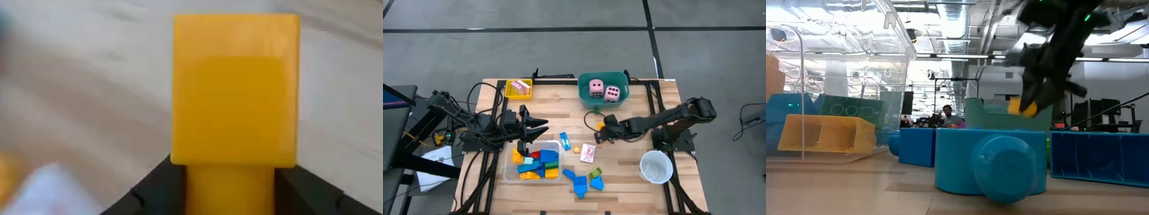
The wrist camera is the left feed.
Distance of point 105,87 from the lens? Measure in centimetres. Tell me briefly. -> The camera is separated from point 105,87 by 20.0 centimetres.
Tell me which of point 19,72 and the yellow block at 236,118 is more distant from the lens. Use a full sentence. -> Of the pair point 19,72 and the yellow block at 236,118, the one farther out is point 19,72.
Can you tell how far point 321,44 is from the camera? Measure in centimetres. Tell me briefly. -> The camera sees point 321,44 at a depth of 17.0 centimetres.
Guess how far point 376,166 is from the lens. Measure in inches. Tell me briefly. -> The distance between the lens and point 376,166 is 6.1 inches.
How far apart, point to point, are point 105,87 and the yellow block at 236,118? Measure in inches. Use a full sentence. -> Measured in 3D, the distance from point 105,87 to the yellow block at 236,118 is 5.3 inches.
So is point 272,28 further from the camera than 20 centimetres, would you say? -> Nope
